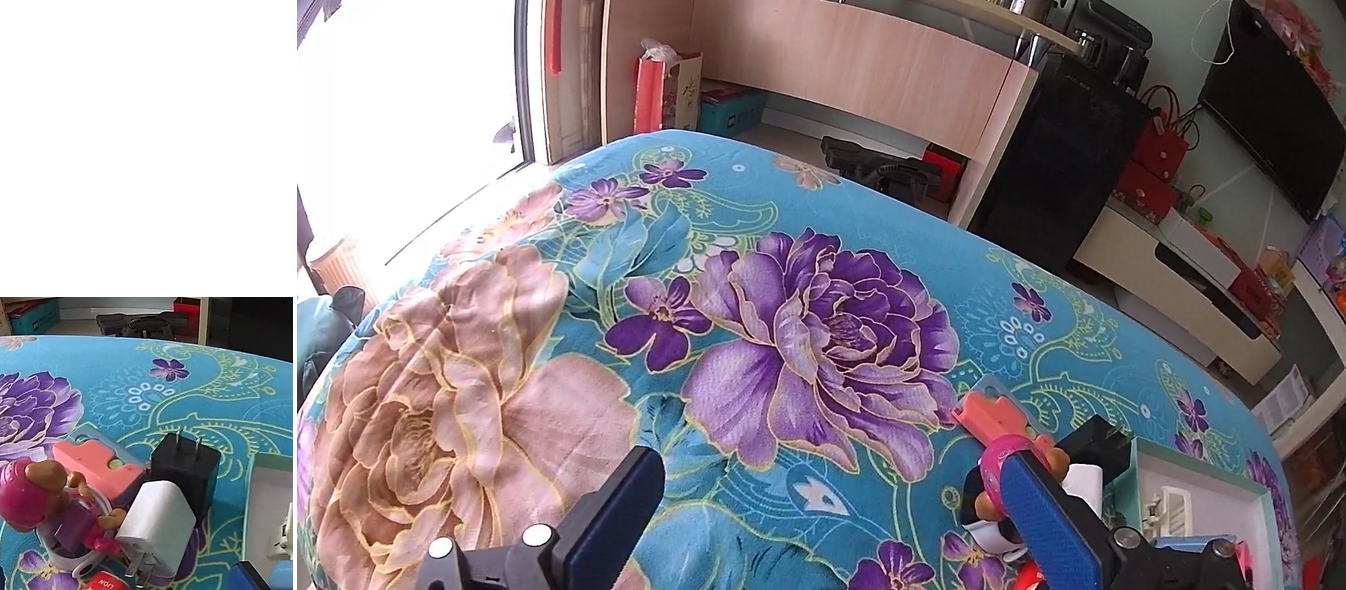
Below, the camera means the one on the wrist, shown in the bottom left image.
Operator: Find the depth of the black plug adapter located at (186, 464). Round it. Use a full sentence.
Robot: The black plug adapter located at (186, 464) sits 17cm from the camera.
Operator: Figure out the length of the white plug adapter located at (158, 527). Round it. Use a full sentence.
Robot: Lengthwise, the white plug adapter located at (158, 527) comes in at around 6cm.
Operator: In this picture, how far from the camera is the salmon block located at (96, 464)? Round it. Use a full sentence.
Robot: From where the picture was taken, the salmon block located at (96, 464) is about 21cm away.
